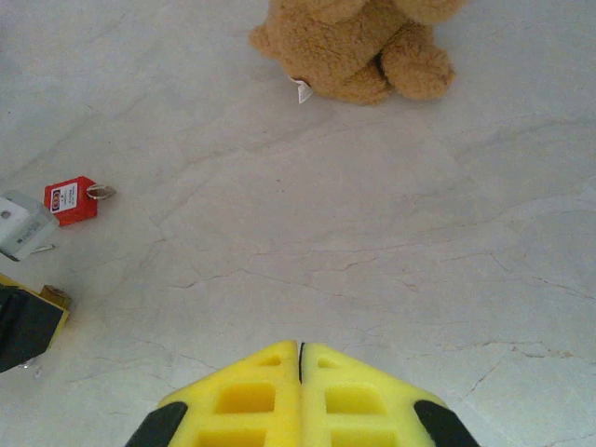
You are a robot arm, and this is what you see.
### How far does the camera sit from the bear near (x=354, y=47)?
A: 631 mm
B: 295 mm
B

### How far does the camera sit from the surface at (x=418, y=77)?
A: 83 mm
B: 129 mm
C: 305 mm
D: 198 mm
C

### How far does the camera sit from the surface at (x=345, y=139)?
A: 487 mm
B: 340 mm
B

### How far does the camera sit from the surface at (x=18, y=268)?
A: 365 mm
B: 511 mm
A

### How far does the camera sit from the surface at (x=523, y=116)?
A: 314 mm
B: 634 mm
A

